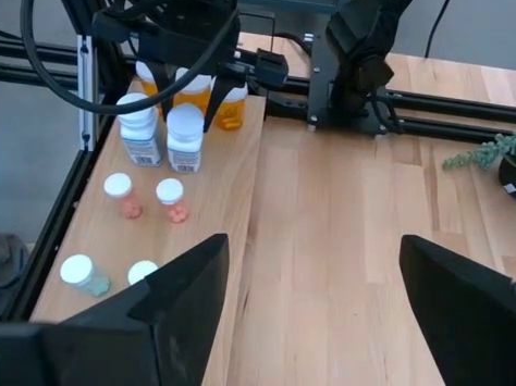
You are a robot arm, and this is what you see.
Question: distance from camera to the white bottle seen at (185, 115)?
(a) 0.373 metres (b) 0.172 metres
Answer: a

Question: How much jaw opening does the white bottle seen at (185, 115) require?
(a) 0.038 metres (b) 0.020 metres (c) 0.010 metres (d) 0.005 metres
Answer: a

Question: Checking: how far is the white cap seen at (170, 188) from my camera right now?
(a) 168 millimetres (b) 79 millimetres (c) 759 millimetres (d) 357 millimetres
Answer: d

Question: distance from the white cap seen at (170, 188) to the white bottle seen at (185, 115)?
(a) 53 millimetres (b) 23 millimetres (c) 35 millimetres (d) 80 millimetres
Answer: d

